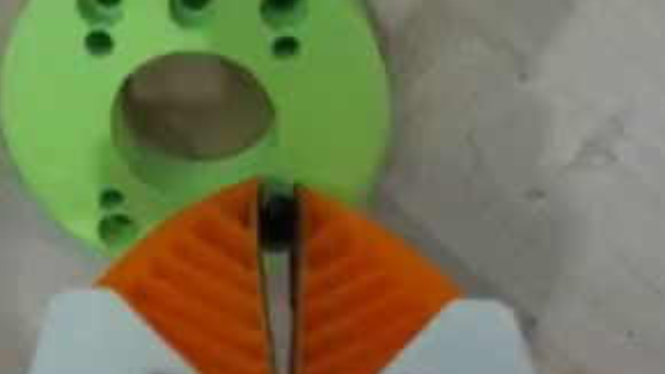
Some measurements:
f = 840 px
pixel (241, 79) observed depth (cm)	20.0
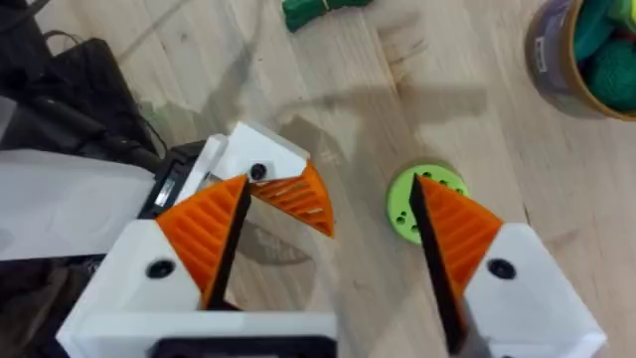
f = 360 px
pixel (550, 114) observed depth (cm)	38.1
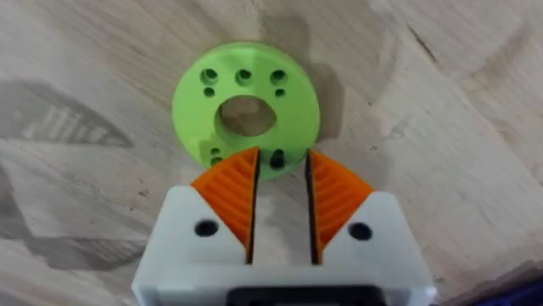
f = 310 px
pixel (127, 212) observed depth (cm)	24.9
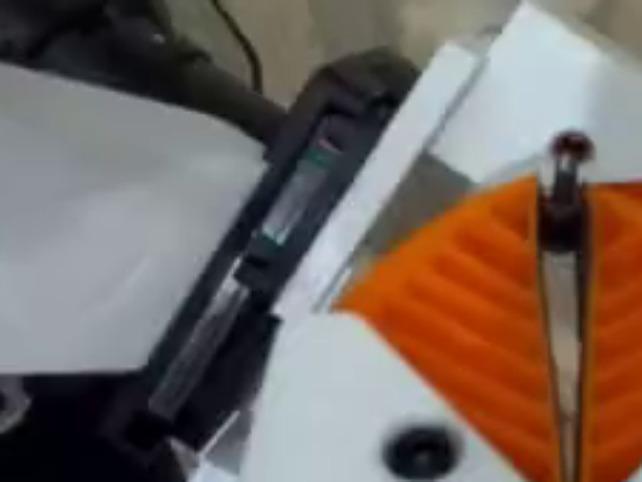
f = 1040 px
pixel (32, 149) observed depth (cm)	18.9
